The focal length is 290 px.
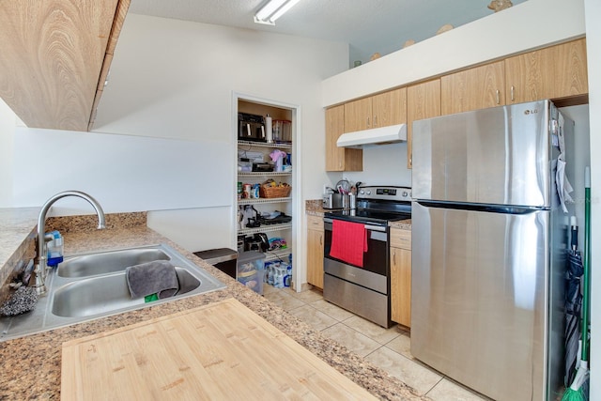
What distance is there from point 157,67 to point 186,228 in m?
1.33

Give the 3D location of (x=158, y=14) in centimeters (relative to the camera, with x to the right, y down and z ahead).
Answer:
(-111, -145, 224)

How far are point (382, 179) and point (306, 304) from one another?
5.10ft

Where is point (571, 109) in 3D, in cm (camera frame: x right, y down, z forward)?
(186, -62, 197)

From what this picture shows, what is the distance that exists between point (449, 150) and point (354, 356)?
1545 millimetres

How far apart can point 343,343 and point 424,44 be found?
251 cm

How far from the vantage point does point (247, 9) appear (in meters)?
2.34

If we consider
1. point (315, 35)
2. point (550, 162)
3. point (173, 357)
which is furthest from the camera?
point (315, 35)

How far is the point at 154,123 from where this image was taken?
2305 mm

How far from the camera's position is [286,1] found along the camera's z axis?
82.9 inches

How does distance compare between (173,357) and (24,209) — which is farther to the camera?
(24,209)

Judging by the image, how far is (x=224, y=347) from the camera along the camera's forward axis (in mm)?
620

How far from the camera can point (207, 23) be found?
2512 millimetres

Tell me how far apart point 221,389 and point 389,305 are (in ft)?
7.15

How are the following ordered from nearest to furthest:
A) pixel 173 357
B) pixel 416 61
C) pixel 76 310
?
1. pixel 173 357
2. pixel 76 310
3. pixel 416 61

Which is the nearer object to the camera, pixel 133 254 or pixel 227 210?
pixel 133 254

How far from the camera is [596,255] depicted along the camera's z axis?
1.44m

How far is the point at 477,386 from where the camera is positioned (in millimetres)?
1664

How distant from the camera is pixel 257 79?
2877 mm

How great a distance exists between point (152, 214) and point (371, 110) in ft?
7.31

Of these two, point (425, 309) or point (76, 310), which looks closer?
point (76, 310)

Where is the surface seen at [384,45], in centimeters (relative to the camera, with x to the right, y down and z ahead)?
(97, -179, 332)

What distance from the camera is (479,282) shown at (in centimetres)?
164
